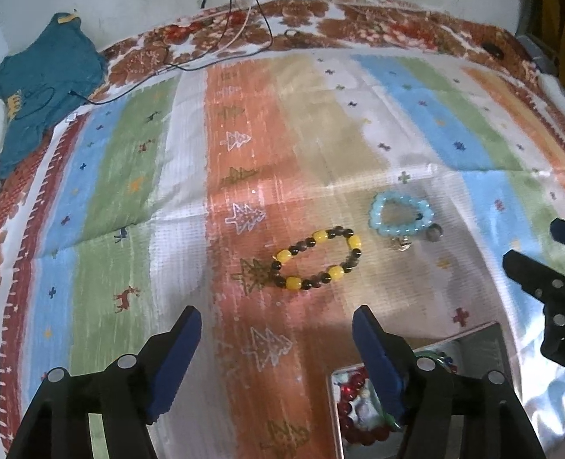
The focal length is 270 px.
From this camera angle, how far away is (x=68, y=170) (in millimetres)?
353

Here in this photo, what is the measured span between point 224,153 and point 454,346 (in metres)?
0.338

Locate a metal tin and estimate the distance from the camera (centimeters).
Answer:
(483, 344), 15.2 centimeters

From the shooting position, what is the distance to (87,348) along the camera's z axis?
0.656 feet

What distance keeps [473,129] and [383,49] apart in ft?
1.097

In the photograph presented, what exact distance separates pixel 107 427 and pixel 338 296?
21.1 cm

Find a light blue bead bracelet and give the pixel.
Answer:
(401, 217)

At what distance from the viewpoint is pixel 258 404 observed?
174 mm

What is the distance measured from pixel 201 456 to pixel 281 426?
2.80 inches

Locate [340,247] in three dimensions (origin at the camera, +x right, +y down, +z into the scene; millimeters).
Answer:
(57, 17, 255)

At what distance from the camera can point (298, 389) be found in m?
0.184

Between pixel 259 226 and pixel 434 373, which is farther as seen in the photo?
pixel 259 226

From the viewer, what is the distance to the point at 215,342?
0.668ft

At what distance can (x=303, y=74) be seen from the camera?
1.419 feet

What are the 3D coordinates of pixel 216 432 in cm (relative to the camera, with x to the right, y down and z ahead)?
(-5.1, 15.7, 15.7)

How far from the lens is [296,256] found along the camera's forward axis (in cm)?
25.2

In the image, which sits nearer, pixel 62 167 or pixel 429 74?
pixel 62 167

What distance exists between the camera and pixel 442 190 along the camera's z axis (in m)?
0.281

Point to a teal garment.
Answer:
(43,84)

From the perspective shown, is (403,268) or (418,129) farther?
(418,129)

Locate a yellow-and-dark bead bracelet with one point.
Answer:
(317, 258)
